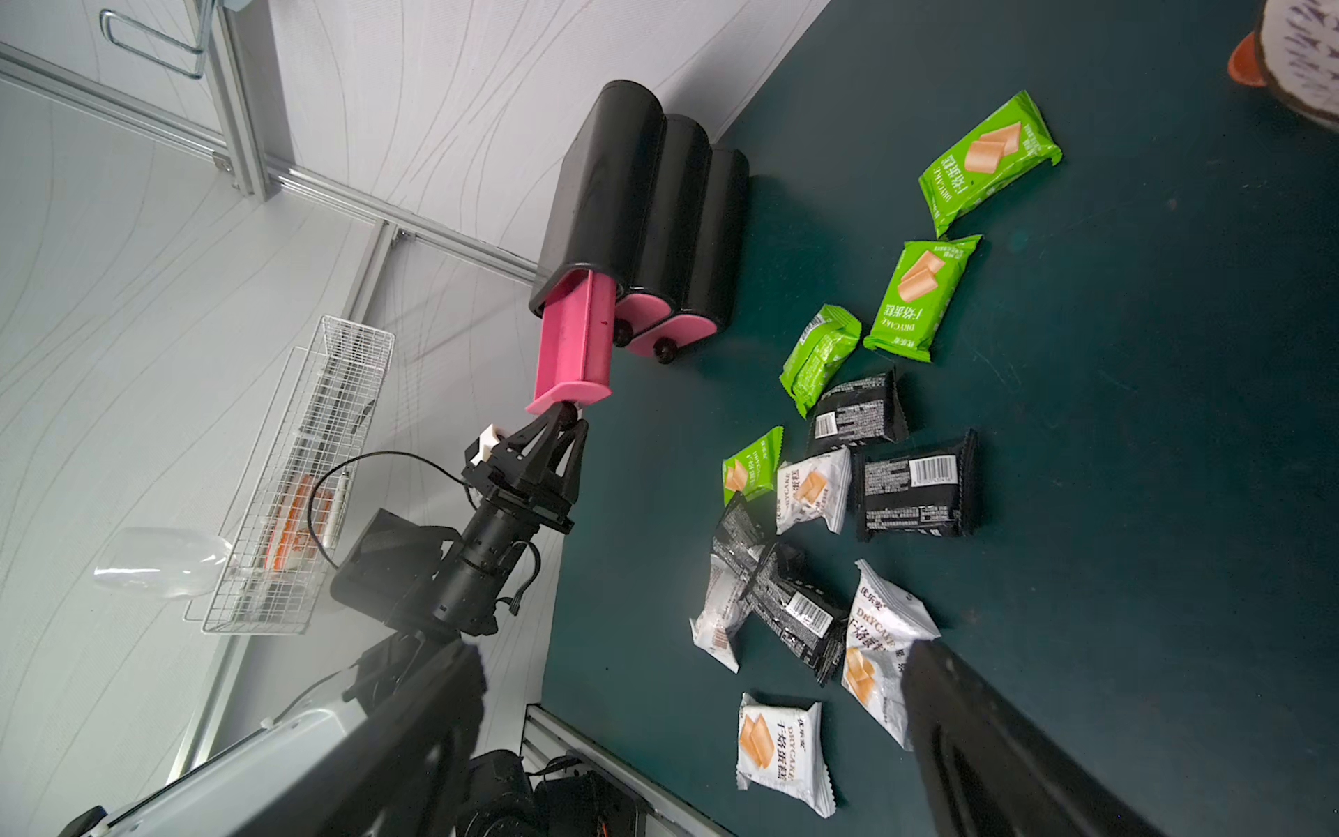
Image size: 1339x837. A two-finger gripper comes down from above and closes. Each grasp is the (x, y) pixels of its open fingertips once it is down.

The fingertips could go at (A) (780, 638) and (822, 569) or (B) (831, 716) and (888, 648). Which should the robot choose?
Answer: A

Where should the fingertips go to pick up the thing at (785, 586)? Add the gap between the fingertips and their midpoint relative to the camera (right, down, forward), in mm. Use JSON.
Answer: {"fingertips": [[775, 647], [828, 559]], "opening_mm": 76, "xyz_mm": [85, 130, 334]}

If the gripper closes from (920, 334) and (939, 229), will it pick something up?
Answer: No

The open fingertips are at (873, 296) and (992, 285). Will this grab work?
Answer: Yes

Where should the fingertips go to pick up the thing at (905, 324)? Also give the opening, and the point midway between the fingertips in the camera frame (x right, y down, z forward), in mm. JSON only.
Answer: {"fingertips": [[876, 283], [980, 319]], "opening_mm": 88, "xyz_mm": [162, -69, 316]}

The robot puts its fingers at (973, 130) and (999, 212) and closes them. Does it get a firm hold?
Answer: Yes

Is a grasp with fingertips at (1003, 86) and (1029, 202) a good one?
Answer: Yes

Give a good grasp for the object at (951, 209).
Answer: [[978, 116], [995, 225]]

